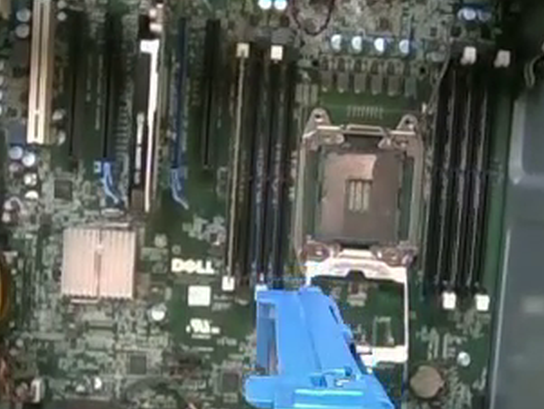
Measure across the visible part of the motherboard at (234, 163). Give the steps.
Real size ≈ 30.7 cm
Endpoints: (4, 152), (502, 176)
Size in the image = √((502 − 4)² + (176 − 152)²) = 499 px
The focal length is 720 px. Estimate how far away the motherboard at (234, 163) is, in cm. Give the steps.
Depth = focal length × real size ÷ size in the image = 720 × 30.7 ÷ 499 = 44.3 cm
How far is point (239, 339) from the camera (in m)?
0.454
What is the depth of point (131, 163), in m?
0.374
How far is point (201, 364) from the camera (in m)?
0.454
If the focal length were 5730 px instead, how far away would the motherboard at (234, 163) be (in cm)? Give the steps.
Depth = focal length × real size ÷ size in the image = 5730 × 30.7 ÷ 499 = 352.5 cm
